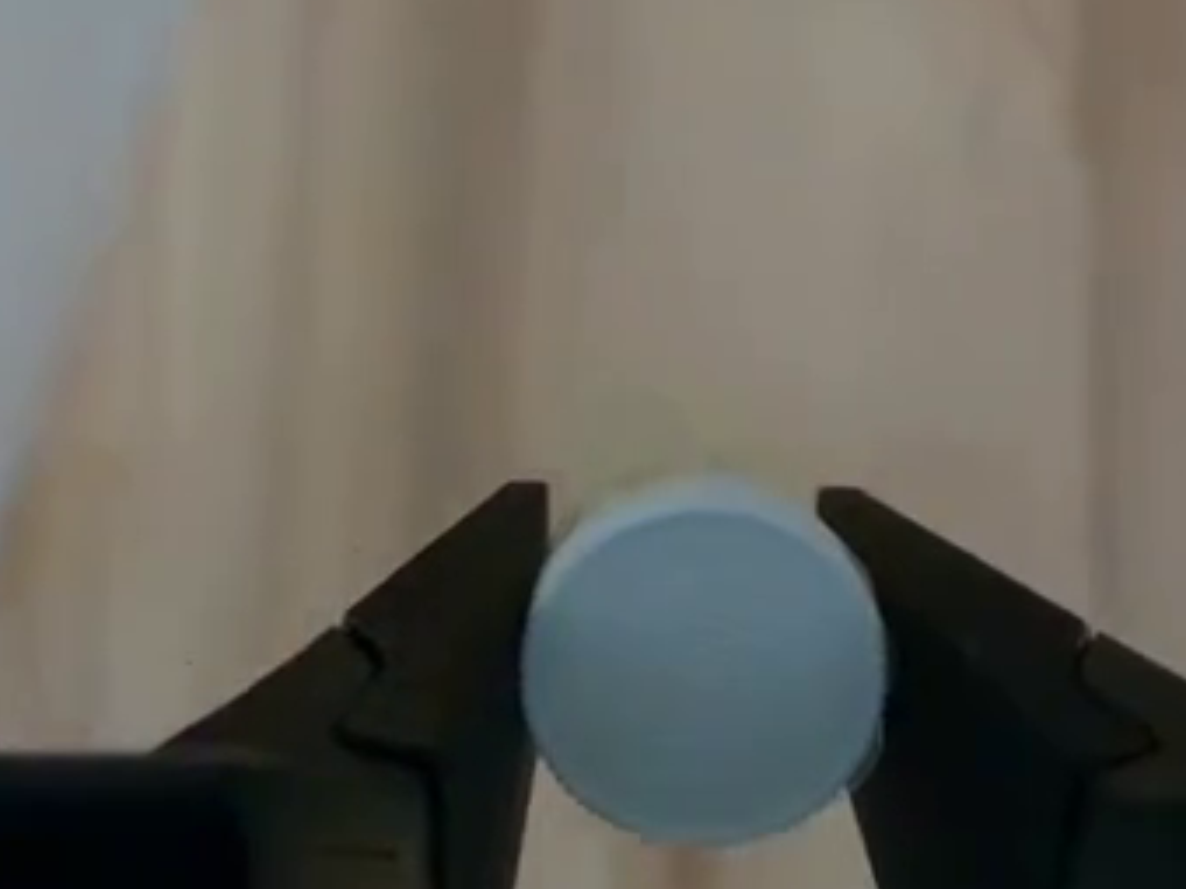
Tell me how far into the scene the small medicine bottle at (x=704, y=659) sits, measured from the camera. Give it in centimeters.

8.0 centimeters

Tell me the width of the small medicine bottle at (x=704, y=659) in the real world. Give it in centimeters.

2.6 centimeters

